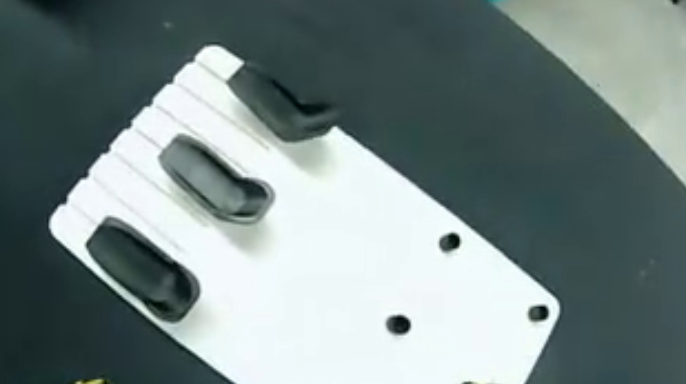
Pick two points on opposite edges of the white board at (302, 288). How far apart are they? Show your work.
Real size ~ 15.8 cm
Edge pixels: (233, 382), (391, 171)
Apparent size = sqrt((391 - 233)**2 + (382 - 171)**2) = 264 px
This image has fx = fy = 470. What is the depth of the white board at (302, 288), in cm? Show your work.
Distance = focal length * real size / apparent size = 470 * 15.8 / 264 = 28.1 cm
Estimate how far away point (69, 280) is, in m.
0.256
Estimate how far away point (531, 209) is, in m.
0.302
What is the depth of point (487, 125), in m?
0.314
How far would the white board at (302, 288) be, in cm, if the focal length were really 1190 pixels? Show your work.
Distance = focal length * real size / apparent size = 1190 * 15.8 / 264 = 71.2 cm
